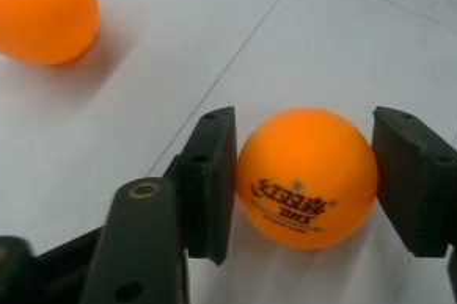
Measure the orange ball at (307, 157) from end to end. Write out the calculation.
Real span ~ 3.6 cm
Edge pixels: (307, 108), (307, 248)
Span in pixels = 248 - 108 = 140 px
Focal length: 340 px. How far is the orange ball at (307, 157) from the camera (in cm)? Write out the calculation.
Distance from the camera = focal length * real span / span in pixels = 340 * 3.6 / 140 = 8.7 cm
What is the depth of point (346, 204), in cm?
8.4
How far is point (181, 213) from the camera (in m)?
0.075
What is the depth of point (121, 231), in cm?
6.3
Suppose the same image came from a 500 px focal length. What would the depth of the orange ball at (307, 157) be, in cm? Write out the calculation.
Distance from the camera = focal length * real span / span in pixels = 500 * 3.6 / 140 = 12.9 cm
